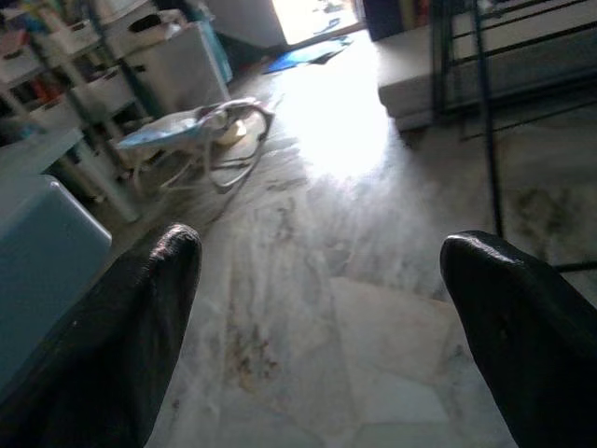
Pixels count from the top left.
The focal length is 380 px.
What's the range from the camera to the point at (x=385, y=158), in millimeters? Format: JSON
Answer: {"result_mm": 1344}
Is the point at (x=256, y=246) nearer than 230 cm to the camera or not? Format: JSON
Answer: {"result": true}
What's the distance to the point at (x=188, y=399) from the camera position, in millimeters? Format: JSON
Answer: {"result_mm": 865}
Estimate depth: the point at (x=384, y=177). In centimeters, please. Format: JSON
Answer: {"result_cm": 125.6}
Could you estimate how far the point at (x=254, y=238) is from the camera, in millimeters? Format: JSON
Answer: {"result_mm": 1232}
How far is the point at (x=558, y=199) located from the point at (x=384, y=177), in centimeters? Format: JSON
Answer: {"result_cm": 49.0}
